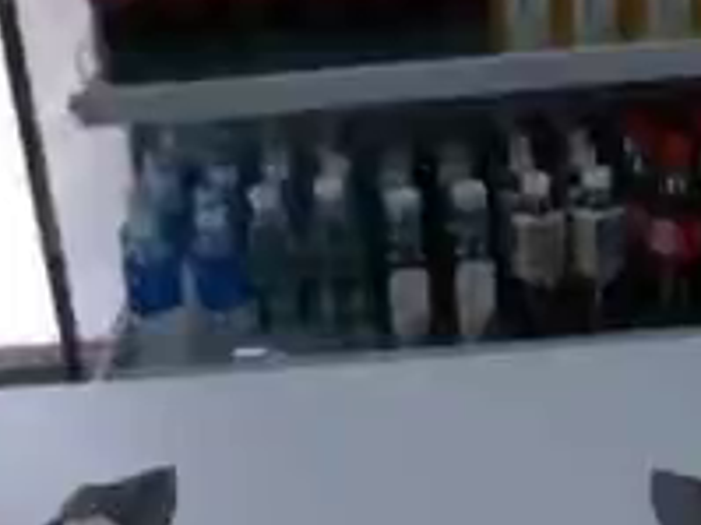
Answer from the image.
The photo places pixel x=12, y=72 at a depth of 1.13 meters.
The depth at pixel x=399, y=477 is 0.43 meters.
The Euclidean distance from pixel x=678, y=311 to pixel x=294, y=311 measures 0.43 meters.
